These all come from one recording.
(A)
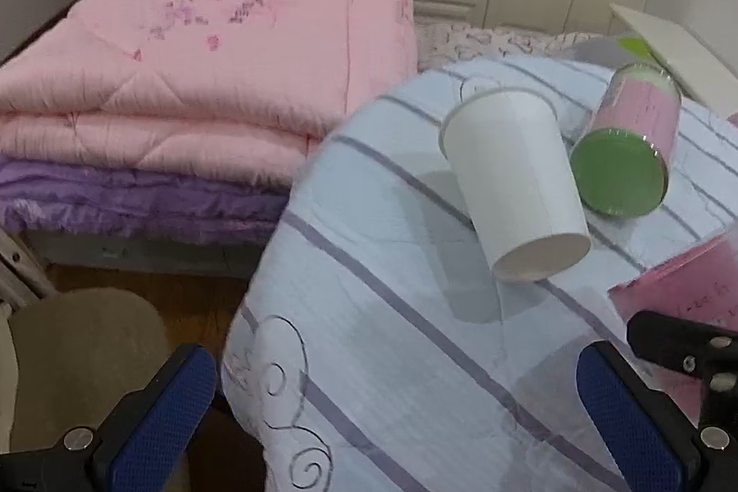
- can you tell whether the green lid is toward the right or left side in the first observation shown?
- Right.
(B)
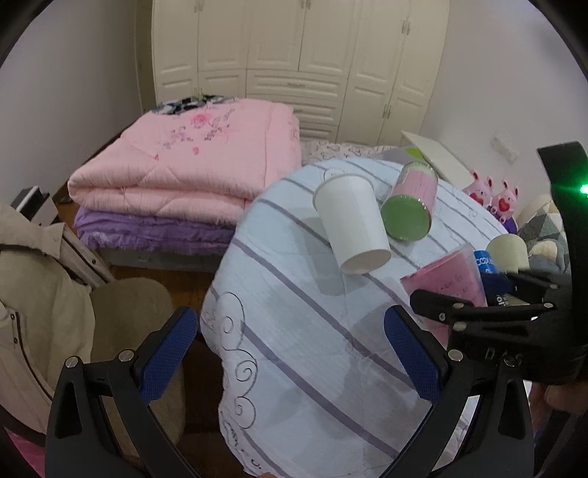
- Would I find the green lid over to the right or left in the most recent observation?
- Right.
